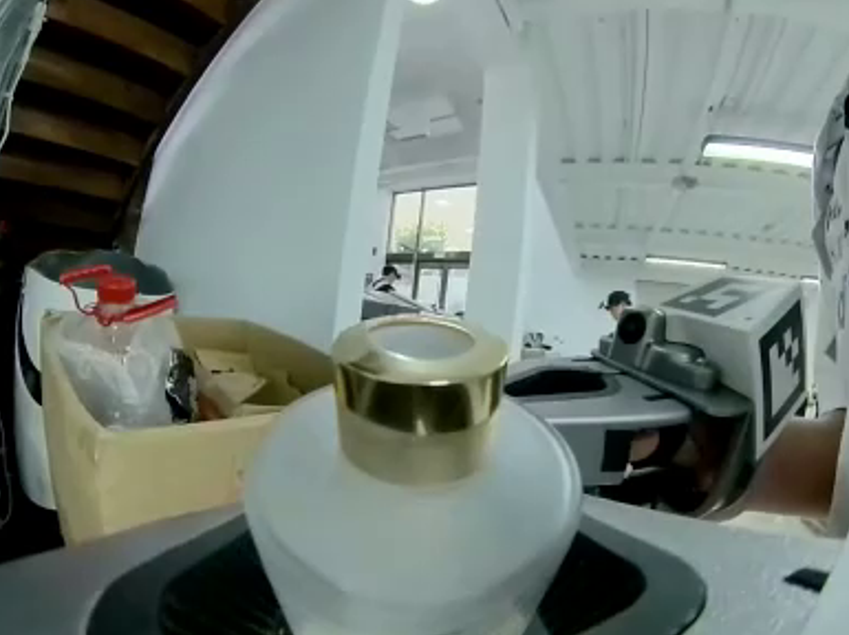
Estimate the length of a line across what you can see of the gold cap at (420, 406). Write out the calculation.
Physical span ≈ 4.0 cm
Edges: (420, 316), (420, 483)
Apparent span = 483 - 316 = 167 px
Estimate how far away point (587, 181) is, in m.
2.902
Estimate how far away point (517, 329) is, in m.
1.501
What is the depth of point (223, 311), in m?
1.093
